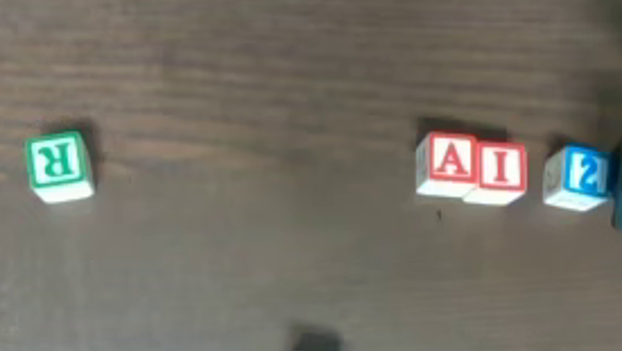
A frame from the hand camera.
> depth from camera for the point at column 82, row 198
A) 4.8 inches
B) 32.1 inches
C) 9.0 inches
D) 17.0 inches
D) 17.0 inches
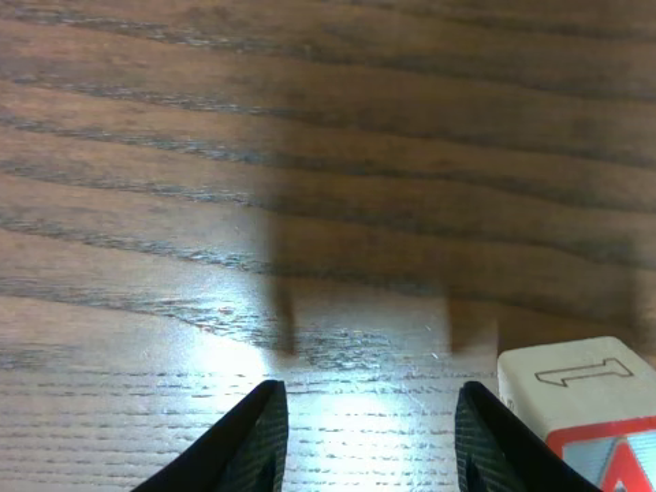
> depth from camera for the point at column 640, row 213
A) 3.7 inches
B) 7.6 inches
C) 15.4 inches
A) 3.7 inches
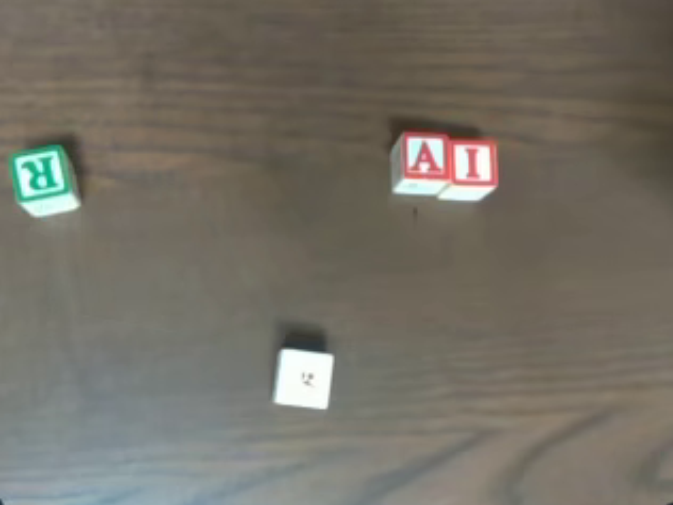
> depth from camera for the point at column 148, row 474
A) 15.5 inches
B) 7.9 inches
A) 15.5 inches
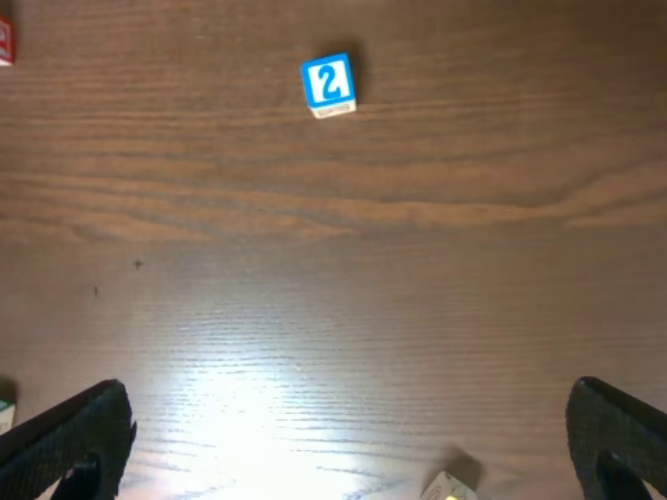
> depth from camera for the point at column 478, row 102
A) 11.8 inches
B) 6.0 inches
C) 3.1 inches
A) 11.8 inches
